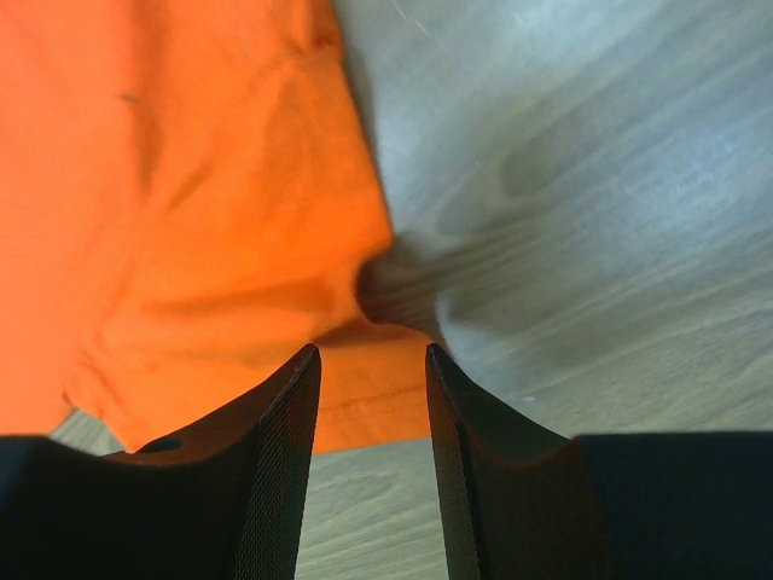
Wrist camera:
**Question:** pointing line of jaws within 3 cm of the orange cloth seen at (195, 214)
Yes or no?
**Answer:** No

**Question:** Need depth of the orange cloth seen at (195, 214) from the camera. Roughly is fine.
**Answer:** About 17 cm

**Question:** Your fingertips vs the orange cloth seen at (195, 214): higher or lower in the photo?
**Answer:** Lower

